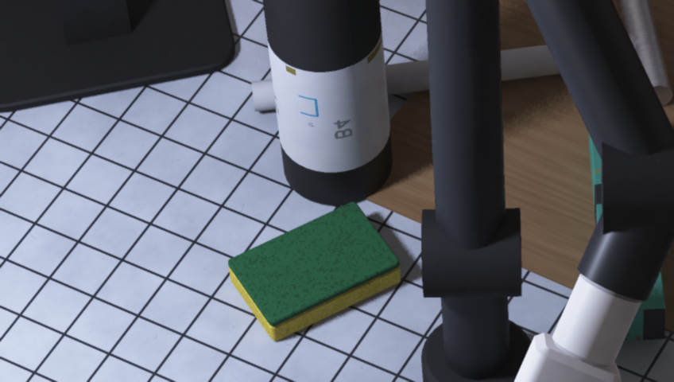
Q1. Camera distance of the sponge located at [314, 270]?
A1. approximately 2.3m

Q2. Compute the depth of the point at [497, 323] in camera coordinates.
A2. approximately 2.2m

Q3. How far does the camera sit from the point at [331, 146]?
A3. approximately 2.3m

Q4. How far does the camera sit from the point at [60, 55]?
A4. approximately 2.5m

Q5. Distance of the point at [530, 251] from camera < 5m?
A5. yes

